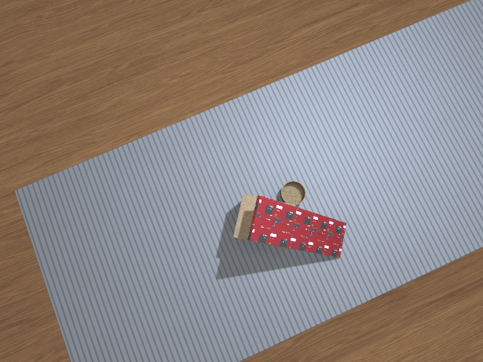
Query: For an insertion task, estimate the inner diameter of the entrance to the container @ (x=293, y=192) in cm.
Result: 5.1
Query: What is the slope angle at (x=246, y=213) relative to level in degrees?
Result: 0
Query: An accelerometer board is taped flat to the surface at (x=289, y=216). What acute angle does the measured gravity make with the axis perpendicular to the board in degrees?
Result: 38
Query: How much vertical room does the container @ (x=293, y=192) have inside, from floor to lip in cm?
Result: 2.5
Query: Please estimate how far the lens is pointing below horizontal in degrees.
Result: 81
